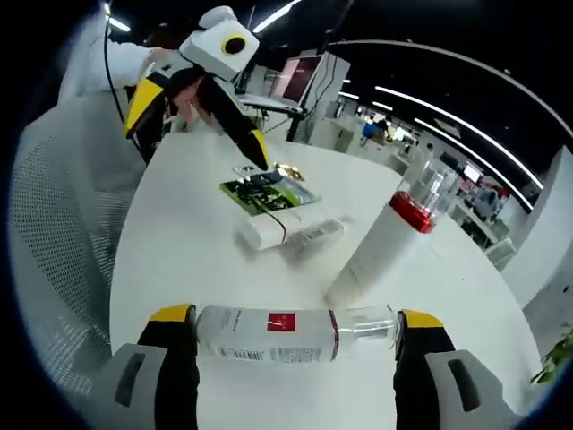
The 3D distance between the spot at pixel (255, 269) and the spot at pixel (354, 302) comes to 4.2 inches.
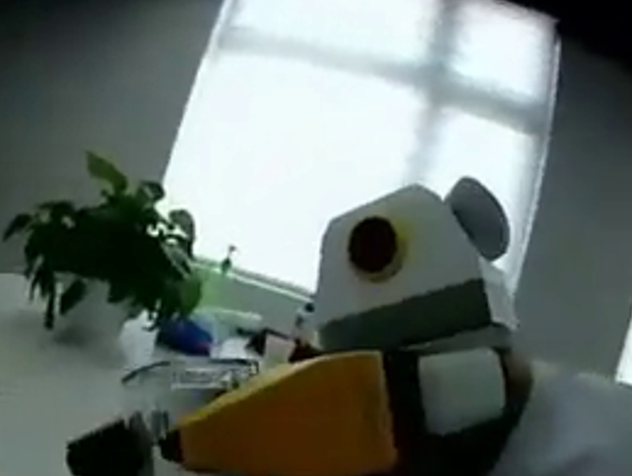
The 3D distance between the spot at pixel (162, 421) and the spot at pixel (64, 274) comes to 34.4 inches.
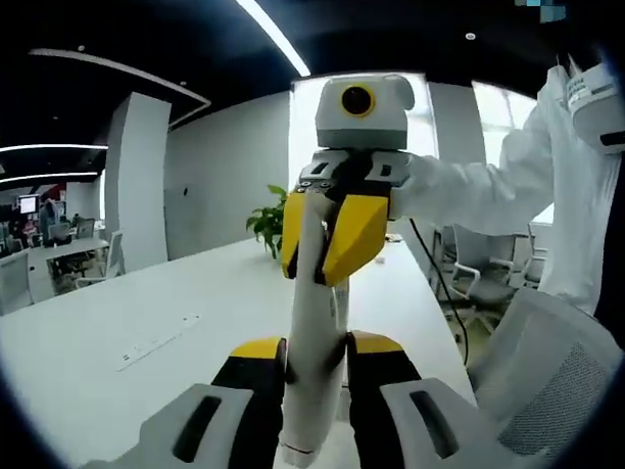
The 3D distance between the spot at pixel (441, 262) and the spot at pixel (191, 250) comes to 138.2 inches.
